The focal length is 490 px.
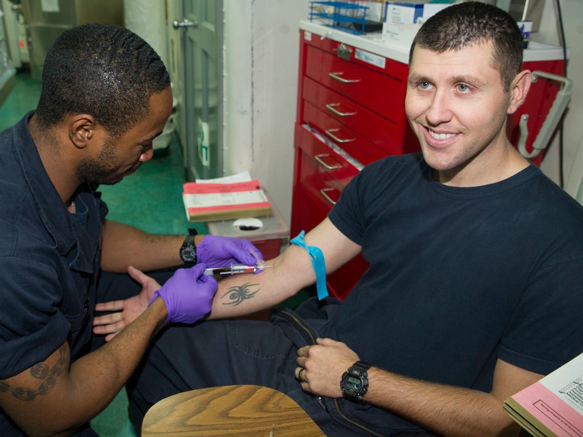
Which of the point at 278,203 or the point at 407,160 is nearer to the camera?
the point at 407,160

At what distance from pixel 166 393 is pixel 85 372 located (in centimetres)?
23

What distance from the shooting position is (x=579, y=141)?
1491mm

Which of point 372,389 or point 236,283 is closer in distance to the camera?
point 372,389

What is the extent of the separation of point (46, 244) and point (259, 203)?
1153 mm

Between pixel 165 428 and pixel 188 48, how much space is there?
8.34 ft

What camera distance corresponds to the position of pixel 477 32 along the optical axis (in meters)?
0.94

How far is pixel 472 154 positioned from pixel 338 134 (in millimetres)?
874

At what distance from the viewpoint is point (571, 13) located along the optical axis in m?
1.46

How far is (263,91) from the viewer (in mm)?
2261

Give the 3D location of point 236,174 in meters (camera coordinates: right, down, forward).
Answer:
(-0.27, -0.22, 2.39)

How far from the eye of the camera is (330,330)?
1245 mm

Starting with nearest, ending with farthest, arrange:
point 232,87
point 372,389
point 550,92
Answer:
1. point 372,389
2. point 550,92
3. point 232,87

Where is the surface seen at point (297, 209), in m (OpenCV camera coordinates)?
(0.03, -0.04, 2.34)

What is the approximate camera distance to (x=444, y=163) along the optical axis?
1009 mm

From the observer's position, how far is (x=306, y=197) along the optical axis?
2.21 meters

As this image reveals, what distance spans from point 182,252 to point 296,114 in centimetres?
103

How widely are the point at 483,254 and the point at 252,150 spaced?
155 cm

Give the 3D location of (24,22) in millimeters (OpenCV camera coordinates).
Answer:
(-2870, -2105, 5263)

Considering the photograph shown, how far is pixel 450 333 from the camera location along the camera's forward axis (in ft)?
3.36

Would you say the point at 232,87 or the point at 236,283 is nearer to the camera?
the point at 236,283

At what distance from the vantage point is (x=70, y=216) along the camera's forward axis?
1095 millimetres

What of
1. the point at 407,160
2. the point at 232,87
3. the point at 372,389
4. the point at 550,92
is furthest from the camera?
the point at 232,87
